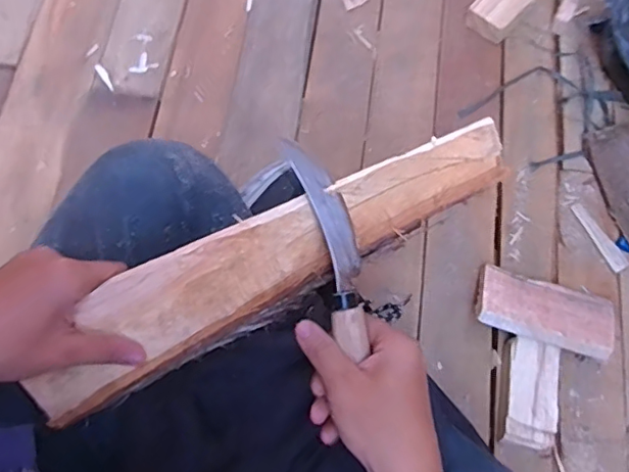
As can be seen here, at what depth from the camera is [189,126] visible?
0.753 m

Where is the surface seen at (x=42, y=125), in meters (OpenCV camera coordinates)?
(-0.350, -0.143, 0.763)

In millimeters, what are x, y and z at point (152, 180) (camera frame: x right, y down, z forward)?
(-117, -40, 425)

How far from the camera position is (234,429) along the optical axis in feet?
1.411

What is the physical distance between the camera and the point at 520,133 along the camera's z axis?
747 mm

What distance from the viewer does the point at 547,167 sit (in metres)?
0.732

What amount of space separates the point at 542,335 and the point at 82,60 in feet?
2.226

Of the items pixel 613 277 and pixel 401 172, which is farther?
pixel 613 277

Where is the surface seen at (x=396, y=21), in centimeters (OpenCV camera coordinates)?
(11.7, -30.3, 81.5)

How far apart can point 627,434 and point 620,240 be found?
0.225 m

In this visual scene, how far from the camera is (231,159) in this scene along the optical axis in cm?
73.8

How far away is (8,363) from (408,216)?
27.6cm

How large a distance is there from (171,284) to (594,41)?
0.703 meters

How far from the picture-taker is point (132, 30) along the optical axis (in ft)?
2.636

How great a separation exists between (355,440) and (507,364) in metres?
0.341

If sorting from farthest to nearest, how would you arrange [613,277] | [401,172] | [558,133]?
[558,133]
[613,277]
[401,172]

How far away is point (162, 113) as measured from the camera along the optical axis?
2.491 feet

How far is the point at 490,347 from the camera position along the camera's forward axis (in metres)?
0.652

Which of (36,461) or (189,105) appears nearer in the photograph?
(36,461)

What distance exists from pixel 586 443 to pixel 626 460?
4.3cm

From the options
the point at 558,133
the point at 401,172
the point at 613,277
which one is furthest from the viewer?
the point at 558,133

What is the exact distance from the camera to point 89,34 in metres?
0.802

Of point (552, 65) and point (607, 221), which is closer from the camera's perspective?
point (607, 221)
